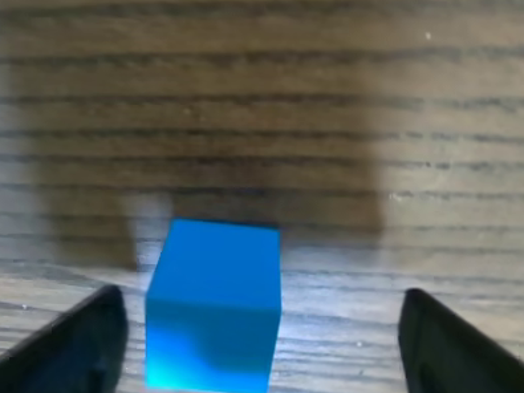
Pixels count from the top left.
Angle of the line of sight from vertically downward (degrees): 27
